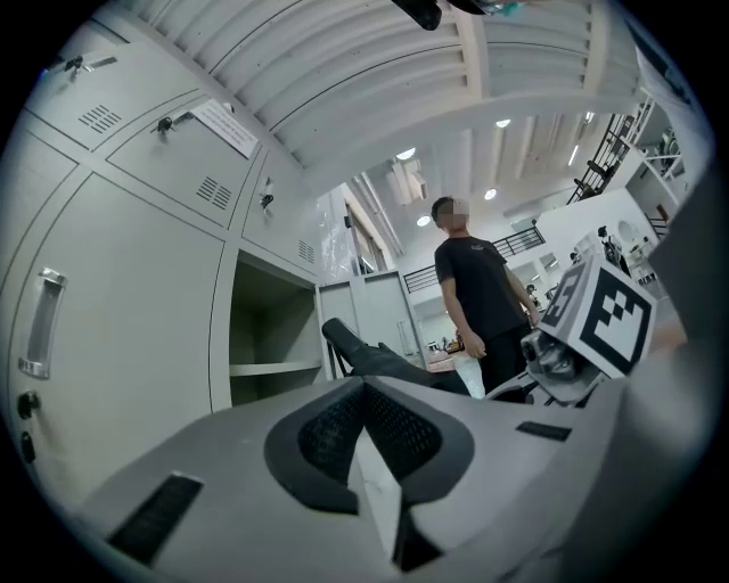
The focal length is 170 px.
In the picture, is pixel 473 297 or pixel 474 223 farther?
pixel 474 223

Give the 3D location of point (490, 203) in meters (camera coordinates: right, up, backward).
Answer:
(4.838, 3.378, -5.337)

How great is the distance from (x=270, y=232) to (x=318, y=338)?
0.321 meters

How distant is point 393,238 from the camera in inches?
233.69

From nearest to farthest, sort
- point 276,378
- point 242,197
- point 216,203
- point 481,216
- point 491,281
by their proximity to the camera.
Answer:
point 216,203
point 242,197
point 276,378
point 491,281
point 481,216

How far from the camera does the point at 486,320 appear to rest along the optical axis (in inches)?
32.04

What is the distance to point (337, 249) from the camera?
0.933 metres

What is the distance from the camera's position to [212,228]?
0.761 ft

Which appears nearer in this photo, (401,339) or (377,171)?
(401,339)

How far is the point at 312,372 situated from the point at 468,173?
629.6 centimetres

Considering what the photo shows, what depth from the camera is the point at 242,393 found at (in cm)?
49.3

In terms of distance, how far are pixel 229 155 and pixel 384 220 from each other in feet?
17.208

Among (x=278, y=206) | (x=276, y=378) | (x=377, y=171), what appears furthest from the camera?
(x=377, y=171)

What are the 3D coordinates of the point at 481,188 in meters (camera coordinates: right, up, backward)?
(3.970, 3.495, -4.690)

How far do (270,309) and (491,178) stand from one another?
23.067ft

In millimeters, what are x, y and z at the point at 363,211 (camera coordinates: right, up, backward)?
(-23, 2162, -4415)

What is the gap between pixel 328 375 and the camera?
0.401 m

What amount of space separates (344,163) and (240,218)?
1343 mm

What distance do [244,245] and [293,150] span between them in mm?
1566

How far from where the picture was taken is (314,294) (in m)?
0.487

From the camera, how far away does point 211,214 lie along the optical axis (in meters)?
0.233

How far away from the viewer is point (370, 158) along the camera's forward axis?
4.119 feet

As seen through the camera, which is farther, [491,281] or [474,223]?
[474,223]
